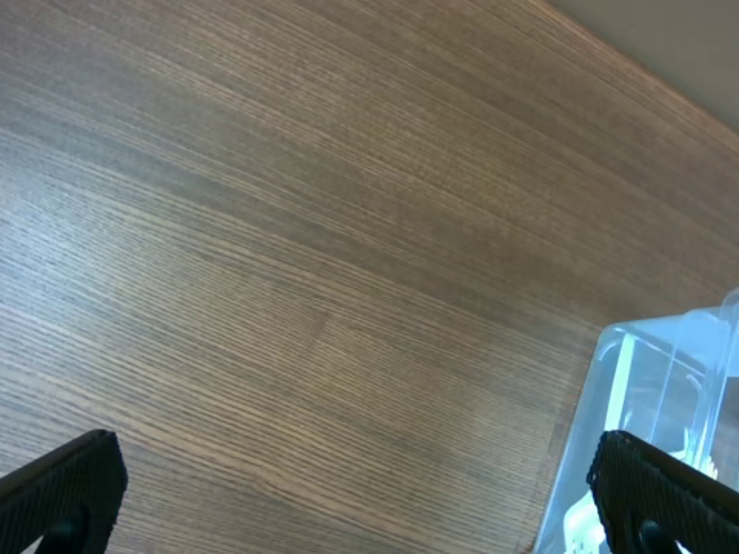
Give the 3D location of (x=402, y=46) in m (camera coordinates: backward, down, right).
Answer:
(-0.323, -0.149, 0.021)

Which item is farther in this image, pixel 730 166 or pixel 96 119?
pixel 730 166

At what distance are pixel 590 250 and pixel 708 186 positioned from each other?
13.1cm

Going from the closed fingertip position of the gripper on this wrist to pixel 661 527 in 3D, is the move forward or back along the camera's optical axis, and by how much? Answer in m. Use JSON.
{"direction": "back", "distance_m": 0.019}

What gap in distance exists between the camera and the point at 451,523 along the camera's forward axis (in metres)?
0.29

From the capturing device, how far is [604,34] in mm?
377

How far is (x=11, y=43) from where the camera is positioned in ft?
0.83

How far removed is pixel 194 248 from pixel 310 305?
0.07 metres

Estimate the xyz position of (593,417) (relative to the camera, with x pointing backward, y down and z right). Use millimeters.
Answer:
(-326, 92, 146)

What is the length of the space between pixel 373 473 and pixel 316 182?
169mm

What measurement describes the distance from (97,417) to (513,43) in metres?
0.35

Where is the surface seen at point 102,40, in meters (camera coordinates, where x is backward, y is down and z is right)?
(-0.267, -0.128, -0.145)

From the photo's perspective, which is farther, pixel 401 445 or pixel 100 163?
pixel 401 445

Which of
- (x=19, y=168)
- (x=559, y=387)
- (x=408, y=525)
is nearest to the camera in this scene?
(x=19, y=168)

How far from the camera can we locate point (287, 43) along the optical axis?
299 mm

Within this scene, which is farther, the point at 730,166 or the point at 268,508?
the point at 730,166

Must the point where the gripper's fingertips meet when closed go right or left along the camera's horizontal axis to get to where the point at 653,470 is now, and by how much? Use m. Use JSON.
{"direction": "right", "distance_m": 0.046}

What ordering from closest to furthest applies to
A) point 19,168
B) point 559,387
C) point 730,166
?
1. point 19,168
2. point 559,387
3. point 730,166

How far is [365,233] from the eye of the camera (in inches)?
11.70

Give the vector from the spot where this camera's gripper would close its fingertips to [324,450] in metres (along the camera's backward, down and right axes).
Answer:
(-0.177, 0.061, -0.023)

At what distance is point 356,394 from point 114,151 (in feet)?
0.61

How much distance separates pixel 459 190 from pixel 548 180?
7.0cm

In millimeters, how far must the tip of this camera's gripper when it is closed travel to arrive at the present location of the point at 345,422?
189

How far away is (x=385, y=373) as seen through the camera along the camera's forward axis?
0.29 metres

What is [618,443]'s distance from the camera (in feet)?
0.29

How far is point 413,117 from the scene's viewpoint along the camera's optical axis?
31.8cm

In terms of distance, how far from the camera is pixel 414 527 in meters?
0.28
